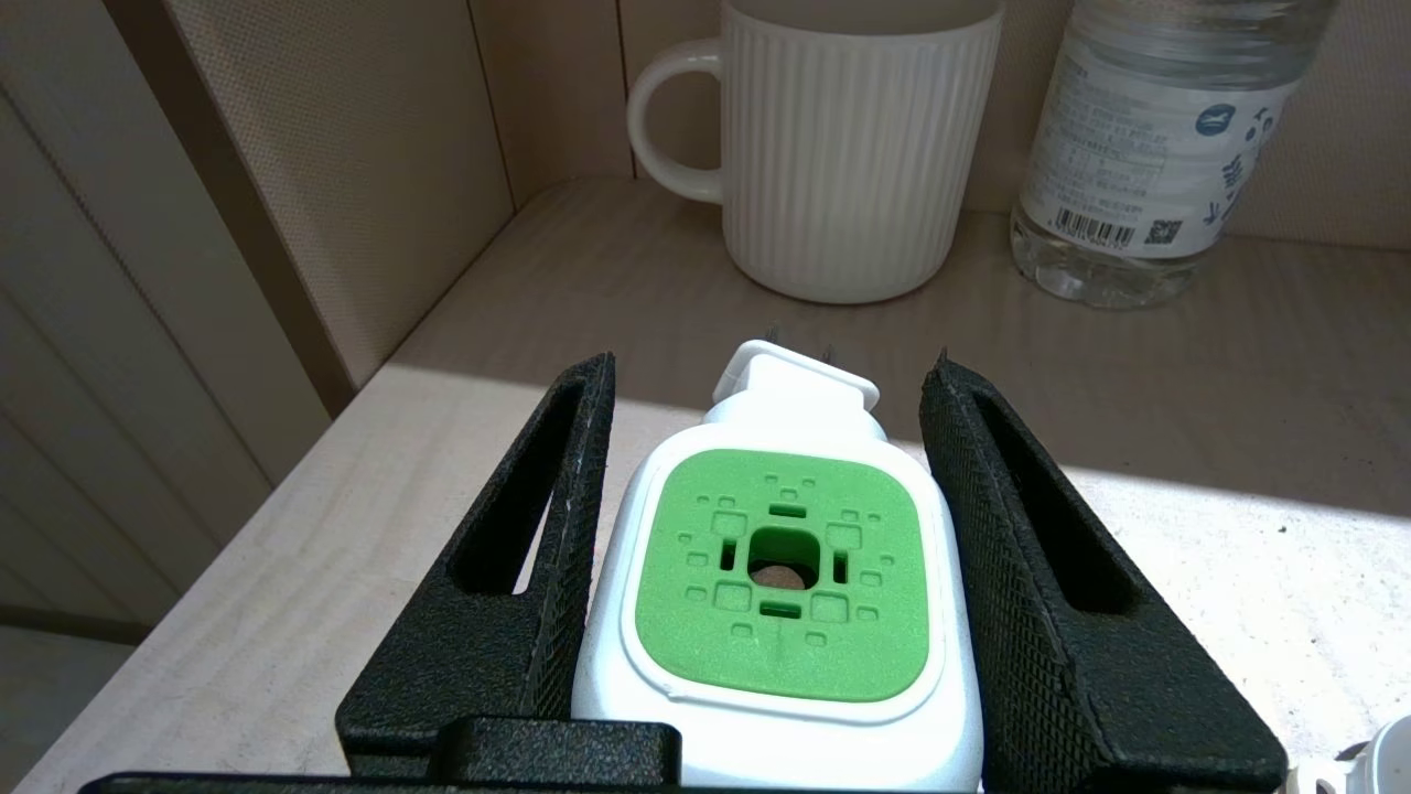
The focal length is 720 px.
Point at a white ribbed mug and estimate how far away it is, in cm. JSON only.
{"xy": [837, 145], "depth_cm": 21.8}
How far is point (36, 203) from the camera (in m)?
0.454
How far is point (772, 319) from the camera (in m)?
0.259
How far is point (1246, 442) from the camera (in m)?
0.210
